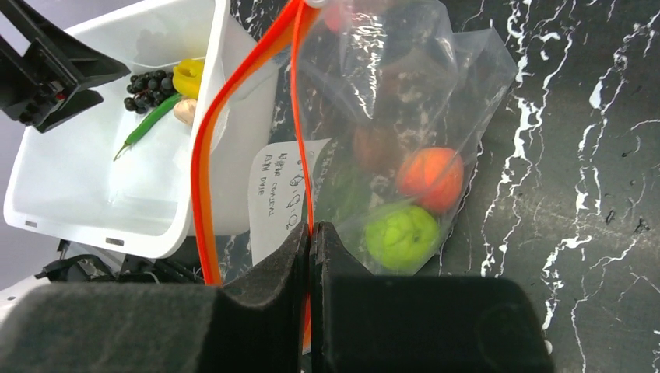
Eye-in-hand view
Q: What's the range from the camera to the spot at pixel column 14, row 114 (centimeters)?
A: The camera is 33.3 centimeters from the spot at pixel column 14, row 114.
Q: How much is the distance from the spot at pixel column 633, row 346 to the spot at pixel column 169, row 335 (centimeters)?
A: The distance is about 37.0 centimeters.
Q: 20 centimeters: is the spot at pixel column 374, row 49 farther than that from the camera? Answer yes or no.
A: yes
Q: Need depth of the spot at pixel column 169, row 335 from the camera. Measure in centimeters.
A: That's 3.2 centimeters.
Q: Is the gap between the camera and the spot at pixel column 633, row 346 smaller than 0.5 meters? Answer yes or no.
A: yes
